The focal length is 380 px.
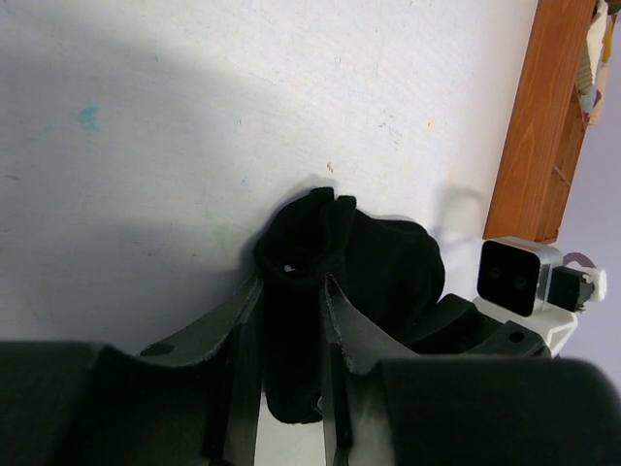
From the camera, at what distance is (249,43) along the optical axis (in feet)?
0.414

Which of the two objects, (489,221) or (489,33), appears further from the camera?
(489,221)

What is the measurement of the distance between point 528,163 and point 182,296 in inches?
15.31

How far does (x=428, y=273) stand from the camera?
0.806 feet

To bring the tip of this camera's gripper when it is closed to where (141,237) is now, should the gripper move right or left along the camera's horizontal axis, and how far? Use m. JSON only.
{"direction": "left", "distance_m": 0.044}

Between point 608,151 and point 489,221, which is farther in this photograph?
point 608,151

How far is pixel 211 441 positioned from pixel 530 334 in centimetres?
18.4

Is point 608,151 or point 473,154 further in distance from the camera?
point 608,151

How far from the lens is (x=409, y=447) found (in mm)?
31

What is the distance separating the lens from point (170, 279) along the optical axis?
0.123 meters

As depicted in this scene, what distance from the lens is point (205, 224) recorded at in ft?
0.423

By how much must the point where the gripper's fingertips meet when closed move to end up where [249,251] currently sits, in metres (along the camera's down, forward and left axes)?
(-0.011, -0.001, 0.017)

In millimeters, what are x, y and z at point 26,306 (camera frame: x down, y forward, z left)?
(18, 93, 70)

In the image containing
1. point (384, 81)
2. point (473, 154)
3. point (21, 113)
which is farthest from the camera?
point (473, 154)

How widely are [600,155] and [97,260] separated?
75.8 centimetres

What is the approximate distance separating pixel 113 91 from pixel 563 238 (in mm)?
740

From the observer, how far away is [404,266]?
227 millimetres

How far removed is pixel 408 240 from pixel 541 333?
3.89 inches

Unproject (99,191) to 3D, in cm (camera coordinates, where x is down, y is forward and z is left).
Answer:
(-1.2, 10.0, 5.6)

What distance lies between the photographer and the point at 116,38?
3.73 inches

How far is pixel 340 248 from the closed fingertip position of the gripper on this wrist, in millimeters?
31

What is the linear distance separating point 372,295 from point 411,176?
8.7 centimetres

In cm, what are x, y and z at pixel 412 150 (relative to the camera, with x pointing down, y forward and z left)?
(-5.3, 23.8, -6.5)

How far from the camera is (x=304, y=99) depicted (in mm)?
152

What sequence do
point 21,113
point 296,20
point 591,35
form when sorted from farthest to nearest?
1. point 591,35
2. point 296,20
3. point 21,113

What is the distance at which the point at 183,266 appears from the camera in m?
0.126

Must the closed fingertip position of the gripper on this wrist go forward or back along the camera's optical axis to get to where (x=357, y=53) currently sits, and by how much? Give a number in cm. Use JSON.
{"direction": "forward", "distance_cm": 2.3}
